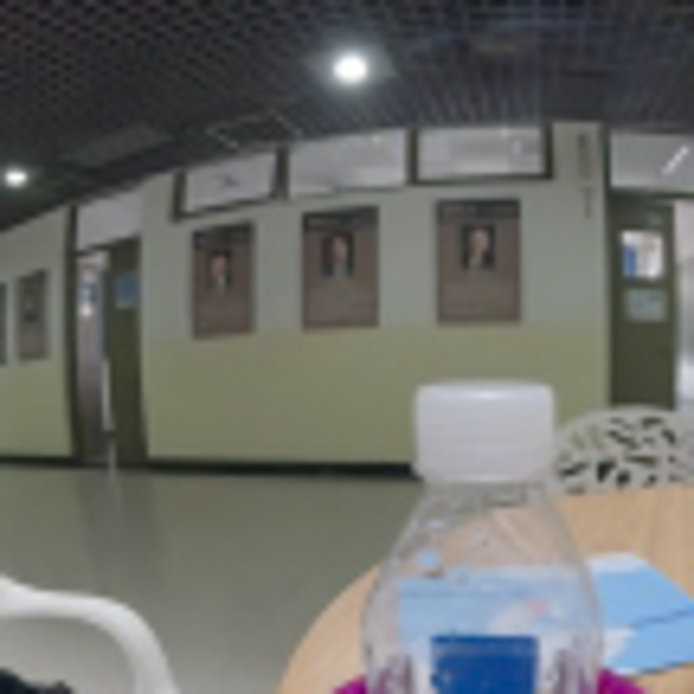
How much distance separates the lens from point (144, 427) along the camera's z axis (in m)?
4.89

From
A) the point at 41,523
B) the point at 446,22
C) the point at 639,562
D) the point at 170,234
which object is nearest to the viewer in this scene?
the point at 639,562

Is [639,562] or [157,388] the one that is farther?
[157,388]

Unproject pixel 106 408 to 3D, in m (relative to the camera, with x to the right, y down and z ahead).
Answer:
(-2.347, 0.467, 5.031)

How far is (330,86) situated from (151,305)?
253.9cm

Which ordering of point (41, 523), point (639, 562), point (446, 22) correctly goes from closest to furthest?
point (639, 562) < point (446, 22) < point (41, 523)

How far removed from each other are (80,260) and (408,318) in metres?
3.34

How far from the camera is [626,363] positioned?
3687 mm

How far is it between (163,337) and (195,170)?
1.45m

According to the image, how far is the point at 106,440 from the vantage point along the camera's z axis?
5.07 metres

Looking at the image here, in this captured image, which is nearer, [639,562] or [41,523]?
[639,562]

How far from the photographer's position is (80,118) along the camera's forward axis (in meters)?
3.00

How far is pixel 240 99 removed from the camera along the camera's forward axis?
323.1 centimetres

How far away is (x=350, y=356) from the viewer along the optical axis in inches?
166.48

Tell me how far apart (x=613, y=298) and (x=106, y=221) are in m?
4.46

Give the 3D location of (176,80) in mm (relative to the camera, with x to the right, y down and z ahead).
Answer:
(-1043, -1532, 2815)

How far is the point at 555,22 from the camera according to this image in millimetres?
2265

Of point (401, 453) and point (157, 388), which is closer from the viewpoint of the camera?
point (401, 453)

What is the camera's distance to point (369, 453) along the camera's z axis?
13.865 ft

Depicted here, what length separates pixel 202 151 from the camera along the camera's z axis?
4.13 meters

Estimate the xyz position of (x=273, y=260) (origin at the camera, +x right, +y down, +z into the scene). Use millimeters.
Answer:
(-600, -691, 4398)

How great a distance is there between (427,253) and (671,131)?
2.04 meters

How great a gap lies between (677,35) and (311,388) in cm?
344.7
